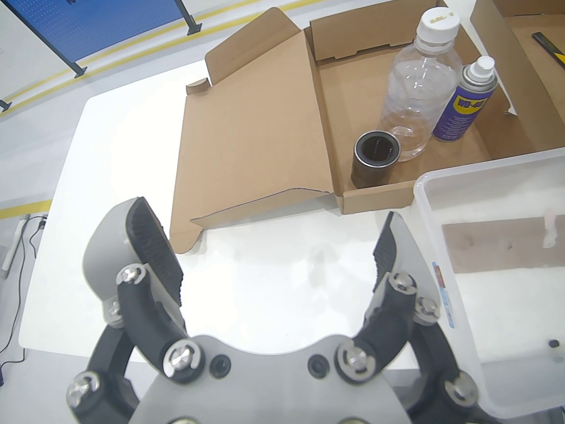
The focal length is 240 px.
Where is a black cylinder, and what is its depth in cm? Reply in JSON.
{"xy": [377, 150], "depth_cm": 28.4}
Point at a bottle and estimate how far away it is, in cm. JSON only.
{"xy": [427, 69], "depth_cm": 20.3}
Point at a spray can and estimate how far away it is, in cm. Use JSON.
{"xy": [479, 82], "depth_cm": 23.2}
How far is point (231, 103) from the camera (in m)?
0.422
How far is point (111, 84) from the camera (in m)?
2.266
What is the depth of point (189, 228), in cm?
36.4
